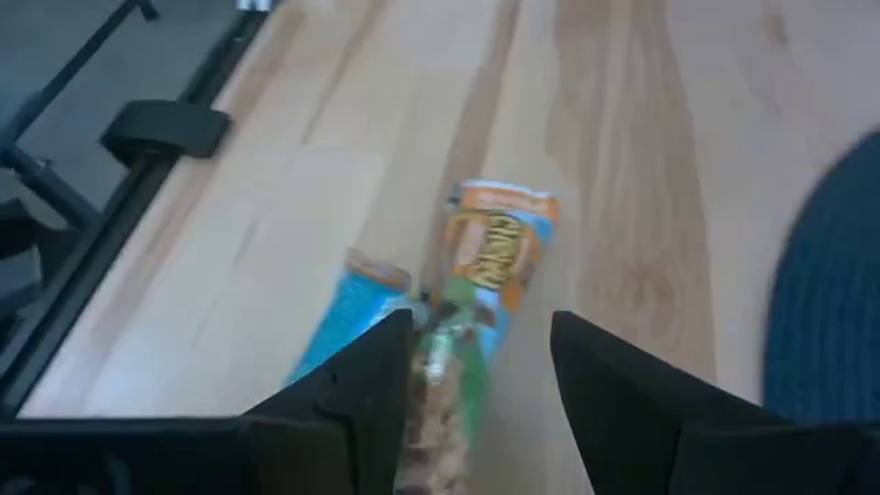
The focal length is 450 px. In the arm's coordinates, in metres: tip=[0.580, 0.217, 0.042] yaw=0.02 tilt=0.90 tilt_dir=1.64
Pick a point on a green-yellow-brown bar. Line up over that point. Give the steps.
Green-yellow-brown bar: at (484, 282)
Going straight down, the gripper lands at: (484, 359)
Offset right in the image ≈ 0.001 m
Offset up in the image ≈ 0.023 m
Image right, in the arm's axes = (cos(yaw), sin(yaw)) = (cos(0.02), sin(0.02)) = (1.000, 0.020)
Image up, in the arm's axes = (-sin(yaw), cos(yaw)) = (-0.020, 1.000)
Move = offset right × image right + offset up × image up = 0.001 × (1.000, 0.020) + 0.023 × (-0.020, 1.000) = (0.001, 0.023) m
Target = tip + move = (0.580, 0.217) + (0.001, 0.023) = (0.581, 0.240) m
Length of the move = √(0.001² + 0.023²) = 0.023 m
Lined up to begin with (within 0.02 m)? 0.023 ≥ 0.02, so no
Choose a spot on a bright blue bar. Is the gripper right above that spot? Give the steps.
Bright blue bar: at (344, 322)
Going straight down, the gripper lands at: (484, 359)
Offset right in the image ≈ -0.044 m
Offset up in the image ≈ 0.014 m
Image right, in the arm's axes = (cos(yaw), sin(yaw)) = (cos(0.02), sin(0.02)) = (1.000, 0.020)
Image up, in the arm's axes = (-sin(yaw), cos(yaw)) = (-0.020, 1.000)
Move = offset right × image right + offset up × image up = -0.044 × (1.000, 0.020) + 0.014 × (-0.020, 1.000) = (-0.044, 0.013) m
Target = tip + move = (0.580, 0.217) + (-0.044, 0.013) = (0.536, 0.230) m
Length of the move = √((-0.044)² + 0.013²) = 0.046 m
Lined up (within 0.02 m)? 0.046 ≥ 0.02, so no
